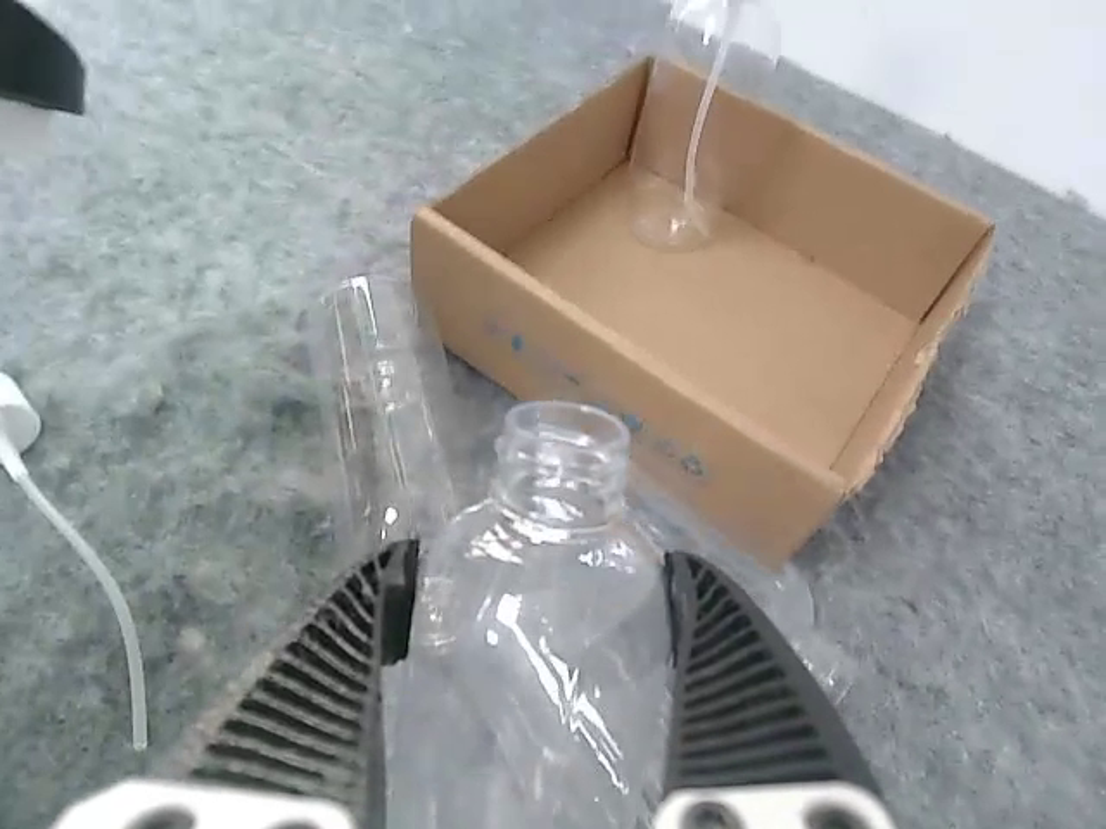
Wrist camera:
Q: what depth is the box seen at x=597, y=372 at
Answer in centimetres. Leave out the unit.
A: 28.3
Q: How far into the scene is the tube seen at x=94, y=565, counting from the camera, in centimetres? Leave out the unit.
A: 24.2
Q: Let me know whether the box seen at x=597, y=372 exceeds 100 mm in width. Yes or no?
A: yes
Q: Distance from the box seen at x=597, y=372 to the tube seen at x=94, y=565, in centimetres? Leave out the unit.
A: 17.4
